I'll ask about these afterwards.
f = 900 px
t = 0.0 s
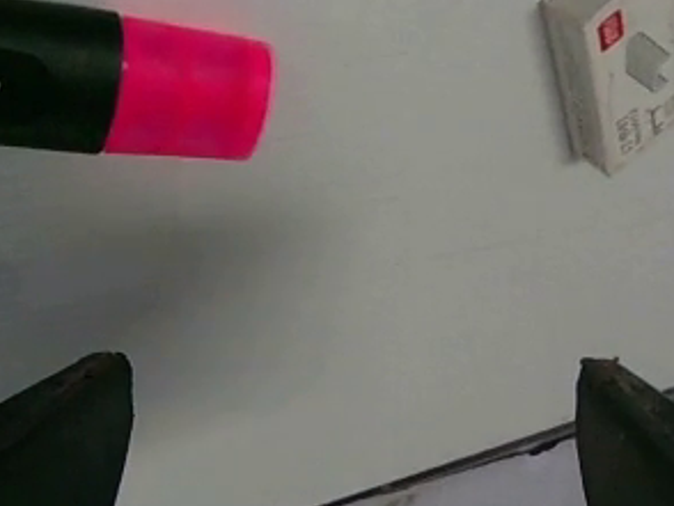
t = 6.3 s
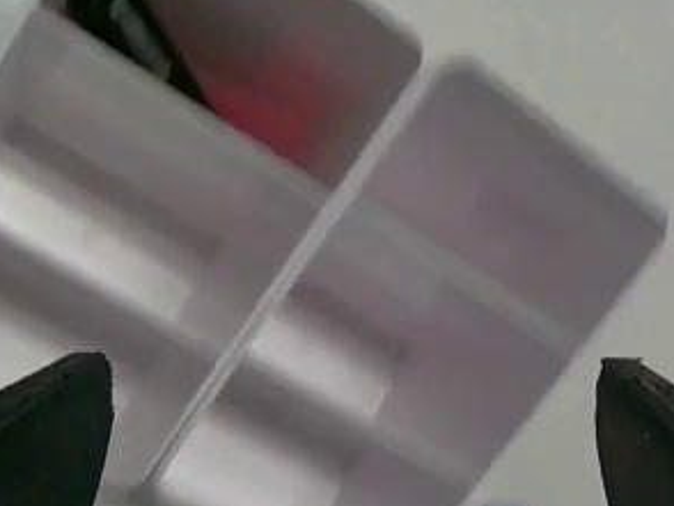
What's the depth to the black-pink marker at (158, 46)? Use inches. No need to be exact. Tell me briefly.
12 inches or so.
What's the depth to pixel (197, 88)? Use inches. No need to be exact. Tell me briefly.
Roughly 13 inches from the viewpoint.
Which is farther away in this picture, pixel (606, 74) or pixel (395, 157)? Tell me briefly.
Looks like pixel (606, 74).
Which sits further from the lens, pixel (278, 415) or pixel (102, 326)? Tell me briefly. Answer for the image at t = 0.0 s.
Pixel (278, 415), I'd say.
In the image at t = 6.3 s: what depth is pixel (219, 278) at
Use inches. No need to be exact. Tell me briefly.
13 inches.
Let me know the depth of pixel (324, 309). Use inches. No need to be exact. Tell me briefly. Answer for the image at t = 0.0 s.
10 inches or so.
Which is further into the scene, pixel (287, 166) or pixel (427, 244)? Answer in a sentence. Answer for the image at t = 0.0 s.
Pixel (427, 244) is more distant.
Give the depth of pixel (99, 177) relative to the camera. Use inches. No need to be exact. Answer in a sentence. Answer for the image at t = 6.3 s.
The camera is 13 inches from pixel (99, 177).
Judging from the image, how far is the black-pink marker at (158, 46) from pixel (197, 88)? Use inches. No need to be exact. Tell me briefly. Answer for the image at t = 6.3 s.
approx 1 inch
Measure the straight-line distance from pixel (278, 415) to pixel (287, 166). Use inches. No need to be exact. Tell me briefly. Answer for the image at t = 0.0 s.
About 3 inches.
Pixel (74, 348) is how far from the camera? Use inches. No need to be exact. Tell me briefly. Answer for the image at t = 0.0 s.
Maybe 8 inches.
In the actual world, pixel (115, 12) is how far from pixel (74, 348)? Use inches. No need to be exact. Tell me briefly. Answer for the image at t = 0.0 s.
Looks like 3 inches.
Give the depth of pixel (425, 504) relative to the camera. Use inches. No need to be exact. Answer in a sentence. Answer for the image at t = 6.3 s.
The camera is 12 inches from pixel (425, 504).
